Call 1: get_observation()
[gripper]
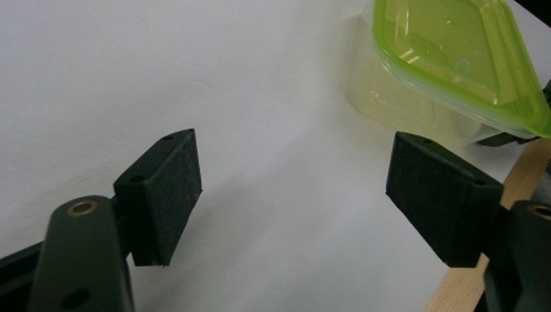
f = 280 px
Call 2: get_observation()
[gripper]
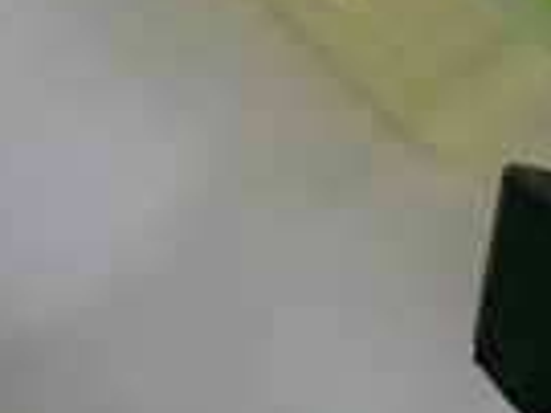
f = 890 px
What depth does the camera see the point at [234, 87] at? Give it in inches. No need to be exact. About 7 inches from the camera.
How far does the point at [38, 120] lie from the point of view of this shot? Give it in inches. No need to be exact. 6 inches, roughly.
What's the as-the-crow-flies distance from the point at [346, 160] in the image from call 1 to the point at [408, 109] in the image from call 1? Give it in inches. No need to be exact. Looks like 3 inches.
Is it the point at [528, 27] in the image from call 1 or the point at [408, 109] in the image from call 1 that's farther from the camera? The point at [528, 27] in the image from call 1.
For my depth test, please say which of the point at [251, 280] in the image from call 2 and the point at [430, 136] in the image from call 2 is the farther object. The point at [430, 136] in the image from call 2 is farther.
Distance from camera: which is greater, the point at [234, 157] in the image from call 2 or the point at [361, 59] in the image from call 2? The point at [361, 59] in the image from call 2, I'd say.
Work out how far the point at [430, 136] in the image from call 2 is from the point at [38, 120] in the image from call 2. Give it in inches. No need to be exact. Roughly 3 inches in a straight line.
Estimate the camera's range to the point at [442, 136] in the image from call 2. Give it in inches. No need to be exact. I'd estimate 8 inches.
